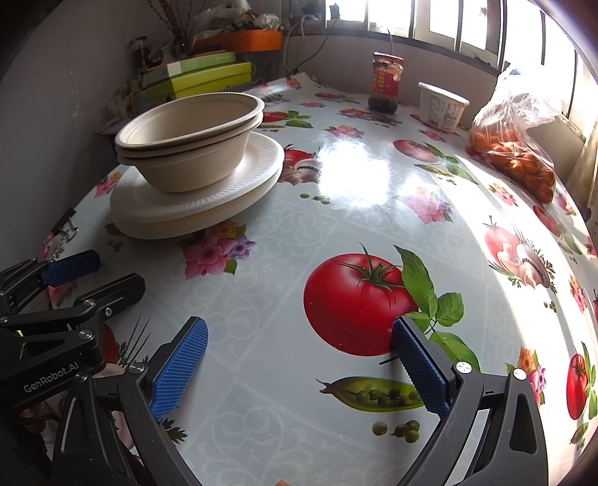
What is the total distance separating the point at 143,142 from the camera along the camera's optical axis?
6.32 inches

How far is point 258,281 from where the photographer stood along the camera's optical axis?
13.7 centimetres

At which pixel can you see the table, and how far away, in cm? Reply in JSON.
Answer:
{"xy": [355, 224], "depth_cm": 16.8}

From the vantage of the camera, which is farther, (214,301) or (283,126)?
(283,126)

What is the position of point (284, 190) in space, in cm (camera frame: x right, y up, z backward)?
(-1.2, 5.6, -19.6)

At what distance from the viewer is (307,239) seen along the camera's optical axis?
158mm

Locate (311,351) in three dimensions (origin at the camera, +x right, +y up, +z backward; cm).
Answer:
(0.6, -4.9, -10.9)

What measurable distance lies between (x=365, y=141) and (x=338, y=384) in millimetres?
290

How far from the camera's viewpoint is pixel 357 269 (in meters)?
0.14

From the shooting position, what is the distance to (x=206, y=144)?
0.13 metres

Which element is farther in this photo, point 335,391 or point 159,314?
point 159,314

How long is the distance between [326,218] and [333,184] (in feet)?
0.16

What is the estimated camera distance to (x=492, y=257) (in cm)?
14.6

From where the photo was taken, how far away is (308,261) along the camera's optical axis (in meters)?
0.15

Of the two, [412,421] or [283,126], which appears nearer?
[412,421]

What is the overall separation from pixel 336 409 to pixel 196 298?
101mm

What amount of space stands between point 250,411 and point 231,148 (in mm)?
166

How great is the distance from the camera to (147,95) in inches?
16.22
